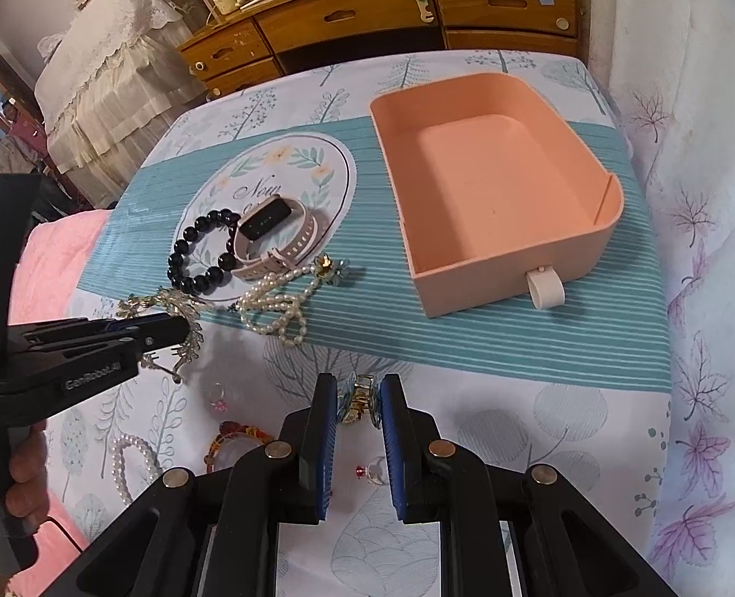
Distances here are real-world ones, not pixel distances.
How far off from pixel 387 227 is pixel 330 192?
66mm

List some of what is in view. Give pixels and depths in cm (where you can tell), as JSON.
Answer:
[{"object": "braided orange band", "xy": [232, 434]}, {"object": "peach plastic tray", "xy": [455, 288], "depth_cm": 16.6}, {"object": "tree-print tablecloth", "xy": [505, 419], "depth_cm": 15.6}, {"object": "pearl bracelet", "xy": [128, 458]}, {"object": "small gold clip", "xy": [357, 401], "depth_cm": 18.3}, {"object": "small ring", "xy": [365, 469]}]

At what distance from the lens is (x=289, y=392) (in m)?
0.20

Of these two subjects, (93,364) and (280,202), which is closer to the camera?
(93,364)

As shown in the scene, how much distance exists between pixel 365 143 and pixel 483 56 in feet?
0.69

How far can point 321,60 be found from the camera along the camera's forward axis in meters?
0.79

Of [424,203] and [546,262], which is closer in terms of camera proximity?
[546,262]

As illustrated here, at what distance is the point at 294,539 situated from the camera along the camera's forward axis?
155mm

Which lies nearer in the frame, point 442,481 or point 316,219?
point 442,481

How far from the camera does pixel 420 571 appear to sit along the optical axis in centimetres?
13.1

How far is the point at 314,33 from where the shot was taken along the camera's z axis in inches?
27.51

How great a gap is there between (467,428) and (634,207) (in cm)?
19.7

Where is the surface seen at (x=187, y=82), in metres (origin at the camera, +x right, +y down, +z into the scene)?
(-0.670, -0.823, 0.930)

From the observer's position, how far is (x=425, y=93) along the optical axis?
23.5 cm

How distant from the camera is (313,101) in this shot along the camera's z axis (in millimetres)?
349

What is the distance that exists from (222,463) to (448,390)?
6.02 inches

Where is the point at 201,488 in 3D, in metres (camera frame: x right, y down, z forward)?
(-0.037, 0.043, 0.060)

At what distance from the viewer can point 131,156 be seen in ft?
3.89
